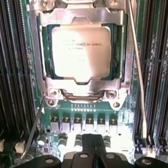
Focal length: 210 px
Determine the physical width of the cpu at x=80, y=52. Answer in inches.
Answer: 1.8 in
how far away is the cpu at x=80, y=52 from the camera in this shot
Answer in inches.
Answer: 6.2 in
